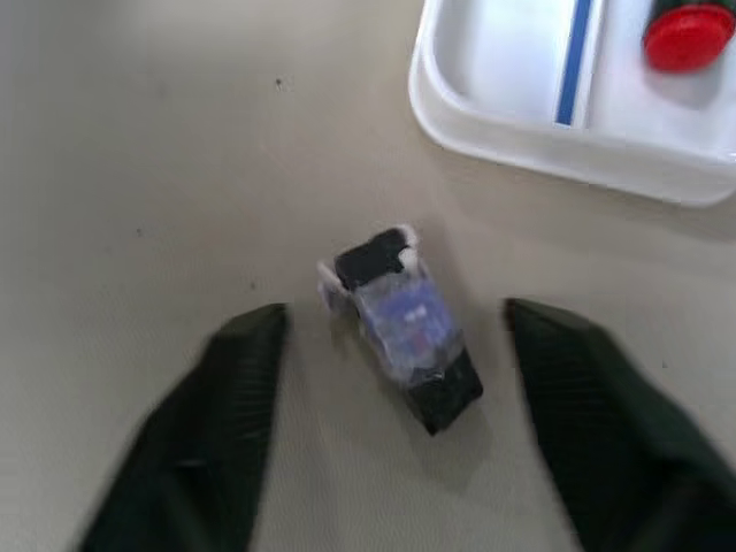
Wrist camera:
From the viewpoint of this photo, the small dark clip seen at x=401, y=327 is nine centimetres away.
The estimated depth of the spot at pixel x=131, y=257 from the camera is ten centimetres.
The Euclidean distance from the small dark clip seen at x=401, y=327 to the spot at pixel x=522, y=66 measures seven centimetres.
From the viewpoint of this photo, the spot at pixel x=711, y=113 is eleven centimetres away.
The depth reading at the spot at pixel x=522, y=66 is eleven centimetres.
